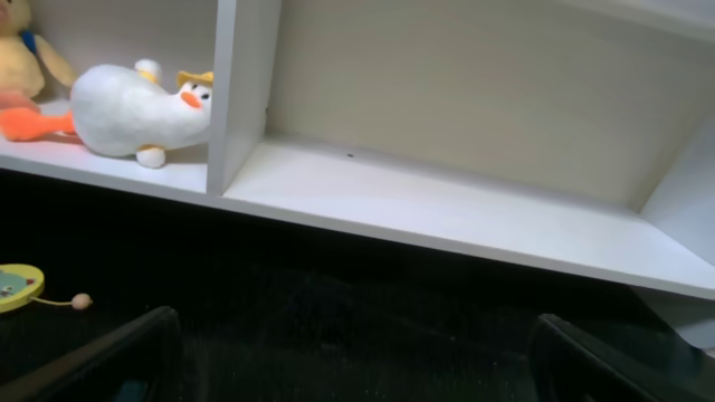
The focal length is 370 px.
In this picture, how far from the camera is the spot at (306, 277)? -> 13.5 in
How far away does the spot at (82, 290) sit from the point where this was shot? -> 11.0 in
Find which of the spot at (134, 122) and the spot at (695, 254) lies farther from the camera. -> The spot at (695, 254)
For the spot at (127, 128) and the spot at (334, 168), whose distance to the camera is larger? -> The spot at (334, 168)
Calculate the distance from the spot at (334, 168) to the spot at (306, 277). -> 4.5 in
